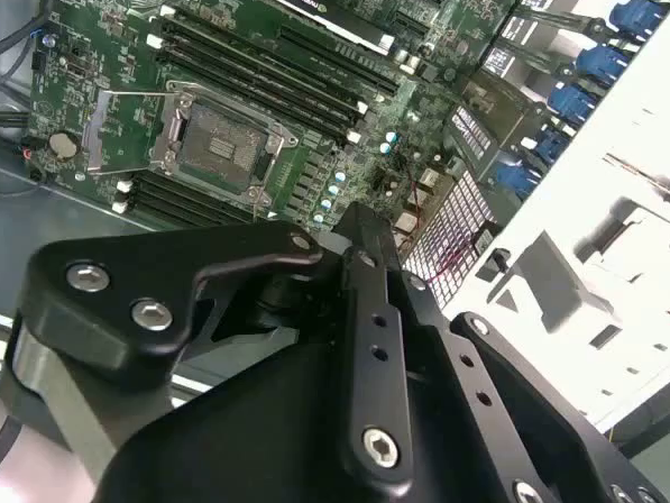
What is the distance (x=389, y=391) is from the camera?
74mm

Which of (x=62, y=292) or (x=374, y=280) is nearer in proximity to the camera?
(x=62, y=292)

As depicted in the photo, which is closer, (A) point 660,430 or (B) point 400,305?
(B) point 400,305

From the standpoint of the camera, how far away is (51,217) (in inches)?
13.27

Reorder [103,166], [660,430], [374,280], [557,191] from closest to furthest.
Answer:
[374,280], [557,191], [103,166], [660,430]

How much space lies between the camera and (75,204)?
36.1 centimetres

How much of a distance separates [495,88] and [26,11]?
1.064ft

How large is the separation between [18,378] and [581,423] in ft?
0.357

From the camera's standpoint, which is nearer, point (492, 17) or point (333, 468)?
point (333, 468)

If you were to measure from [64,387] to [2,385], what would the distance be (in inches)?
0.88

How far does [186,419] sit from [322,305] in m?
0.052

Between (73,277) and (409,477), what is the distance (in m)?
0.059

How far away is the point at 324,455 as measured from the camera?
0.213ft

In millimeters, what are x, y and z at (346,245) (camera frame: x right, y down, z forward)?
(3, -2, 134)

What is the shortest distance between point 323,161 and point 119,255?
11.01 inches

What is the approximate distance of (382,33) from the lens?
0.237m

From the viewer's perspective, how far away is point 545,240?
1.070 ft

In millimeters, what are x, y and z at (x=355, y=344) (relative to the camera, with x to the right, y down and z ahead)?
(4, 17, 81)

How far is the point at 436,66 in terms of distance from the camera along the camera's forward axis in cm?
30.9

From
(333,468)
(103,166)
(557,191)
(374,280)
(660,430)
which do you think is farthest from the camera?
(660,430)

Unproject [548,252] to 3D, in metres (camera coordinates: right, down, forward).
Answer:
(0.153, 0.000, 0.317)

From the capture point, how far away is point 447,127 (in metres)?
0.330

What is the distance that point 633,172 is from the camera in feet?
1.161
